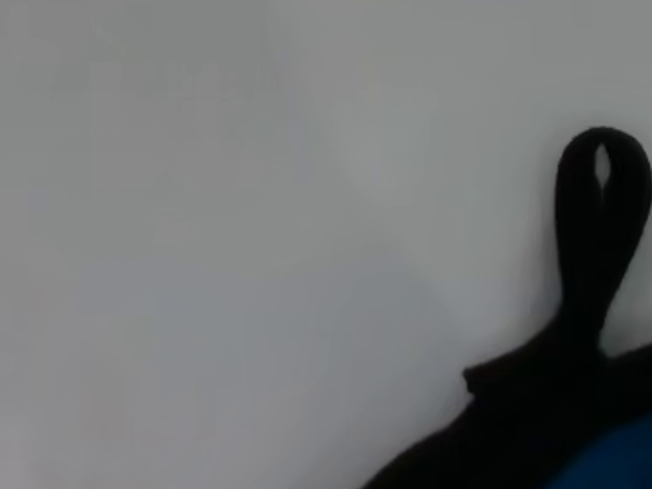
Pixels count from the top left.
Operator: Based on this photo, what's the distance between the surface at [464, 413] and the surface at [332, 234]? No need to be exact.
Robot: 4 cm
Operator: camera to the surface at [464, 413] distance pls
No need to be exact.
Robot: 19 cm
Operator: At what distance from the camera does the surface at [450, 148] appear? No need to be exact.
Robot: 20 cm
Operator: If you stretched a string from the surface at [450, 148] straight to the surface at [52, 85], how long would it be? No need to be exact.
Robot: 7 cm
